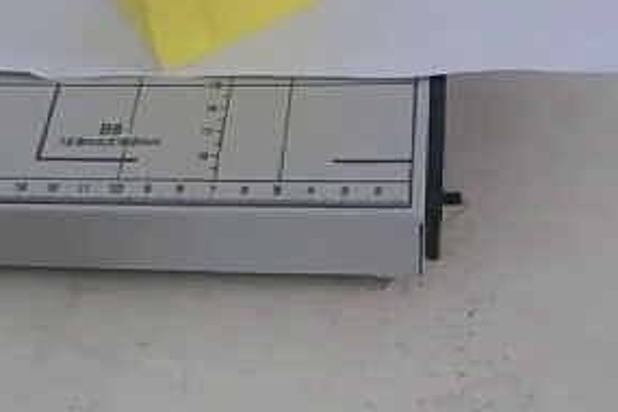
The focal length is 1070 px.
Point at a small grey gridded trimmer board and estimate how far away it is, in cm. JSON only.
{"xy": [122, 172], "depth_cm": 33.1}
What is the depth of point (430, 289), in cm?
34.2
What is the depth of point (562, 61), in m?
0.334
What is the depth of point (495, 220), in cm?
35.3
